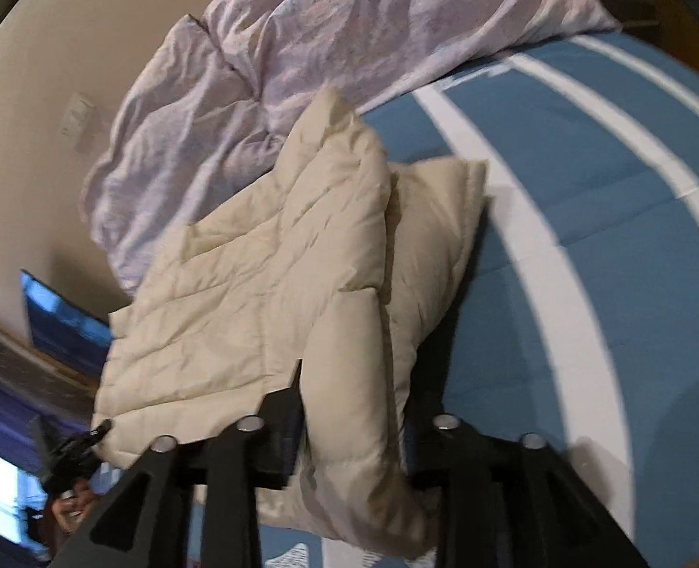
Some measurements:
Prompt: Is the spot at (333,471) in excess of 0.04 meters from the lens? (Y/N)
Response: Y

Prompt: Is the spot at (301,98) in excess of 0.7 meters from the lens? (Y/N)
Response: N

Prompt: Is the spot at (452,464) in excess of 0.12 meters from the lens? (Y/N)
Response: N

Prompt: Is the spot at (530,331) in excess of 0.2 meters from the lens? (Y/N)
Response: N

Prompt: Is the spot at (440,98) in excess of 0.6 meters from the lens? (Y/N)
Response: N

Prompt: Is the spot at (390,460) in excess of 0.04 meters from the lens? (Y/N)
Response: Y

